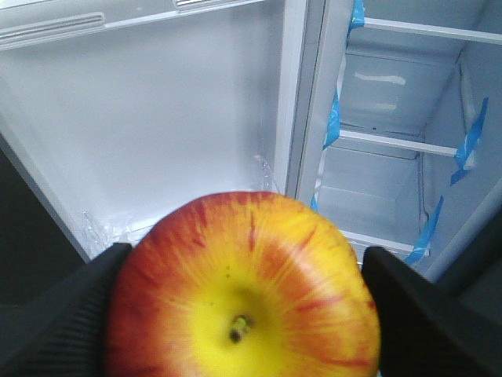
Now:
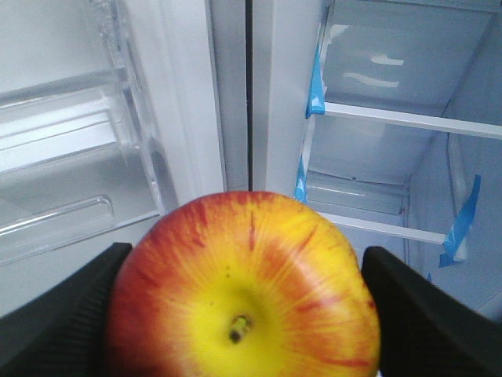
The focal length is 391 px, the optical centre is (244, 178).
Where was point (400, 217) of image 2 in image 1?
[415, 161]
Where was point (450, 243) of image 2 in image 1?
[461, 156]
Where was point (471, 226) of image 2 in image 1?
[479, 139]
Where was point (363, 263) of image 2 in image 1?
on the gripper
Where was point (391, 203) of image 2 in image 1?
[408, 149]
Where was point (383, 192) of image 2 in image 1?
[401, 140]
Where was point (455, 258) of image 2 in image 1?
[464, 167]
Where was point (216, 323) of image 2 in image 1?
moved
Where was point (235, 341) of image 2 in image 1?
moved
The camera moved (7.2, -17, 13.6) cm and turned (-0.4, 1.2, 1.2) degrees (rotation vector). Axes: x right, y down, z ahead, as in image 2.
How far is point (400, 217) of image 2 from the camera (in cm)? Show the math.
Match in image 1: (415, 161)
Lens distortion: small
Without the rotation = (415, 161) rotated by (0.4, -1.2, -1.2) degrees = (405, 155)
Shift in y = 155 - 217 = -62 px
Pixels from centre = 155 - 178 = -23 px
Depth = (focal length × move down - pixels from centre × move ahead) / shift = (391 × (-17) - (-23) × 13.6) / (-62) = (-6647 - (-312.8)) / (-62) = -6334.2 / (-62) = 102.2 cm
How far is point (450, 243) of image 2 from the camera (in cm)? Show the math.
Match in image 1: (461, 156)
Lens distortion: small
Without the rotation = (461, 156) rotated by (0.4, -1.2, -1.2) degrees = (450, 149)
Shift in y = 149 - 243 = -94 px
Pixels from centre = 149 - 178 = -29 px
Depth = (focal length × move down - pixels from centre × move ahead) / shift = (391 × (-17) - (-29) × 13.6) / (-94) = (-6647 - (-394.4)) / (-94) = -6252.6 / (-94) = 66.5 cm
